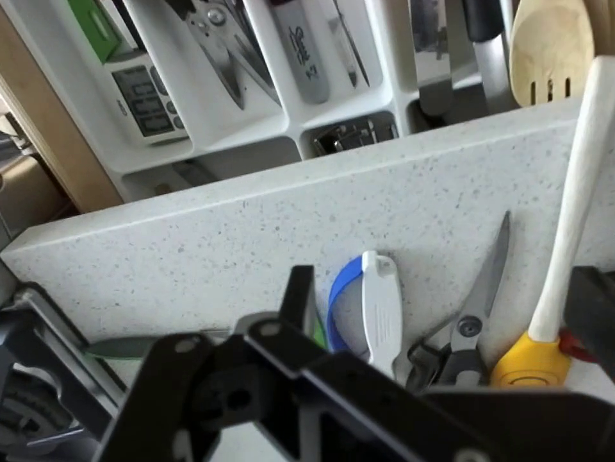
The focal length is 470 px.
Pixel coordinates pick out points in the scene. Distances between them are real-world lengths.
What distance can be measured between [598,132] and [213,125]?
32.5 cm

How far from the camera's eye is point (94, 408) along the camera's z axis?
448mm

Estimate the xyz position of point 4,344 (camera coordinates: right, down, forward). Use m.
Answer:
(-0.234, 0.089, 0.389)

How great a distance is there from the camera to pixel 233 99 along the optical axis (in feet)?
1.491

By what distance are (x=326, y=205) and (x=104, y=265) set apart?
0.614ft

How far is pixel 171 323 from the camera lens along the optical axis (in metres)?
0.414

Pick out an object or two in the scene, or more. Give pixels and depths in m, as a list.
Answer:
- light speckled counter (255, 224): 0.344 m
- green-handled knife (121, 346): 0.429 m
- digital timer (143, 102): 0.458 m
- white handle (567, 224): 0.290 m

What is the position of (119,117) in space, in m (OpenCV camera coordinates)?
(-0.179, -0.109, 0.471)

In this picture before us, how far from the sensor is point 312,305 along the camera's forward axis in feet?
0.479

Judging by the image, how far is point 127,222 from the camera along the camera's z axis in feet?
1.184

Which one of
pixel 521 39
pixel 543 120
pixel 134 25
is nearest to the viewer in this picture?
pixel 543 120

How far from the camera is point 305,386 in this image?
93mm

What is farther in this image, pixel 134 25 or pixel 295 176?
pixel 134 25

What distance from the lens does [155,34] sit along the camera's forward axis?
0.405 meters

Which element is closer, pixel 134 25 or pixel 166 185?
pixel 134 25

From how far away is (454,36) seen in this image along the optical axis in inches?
14.55

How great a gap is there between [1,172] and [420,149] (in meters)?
0.353

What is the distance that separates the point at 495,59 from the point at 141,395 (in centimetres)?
36.3
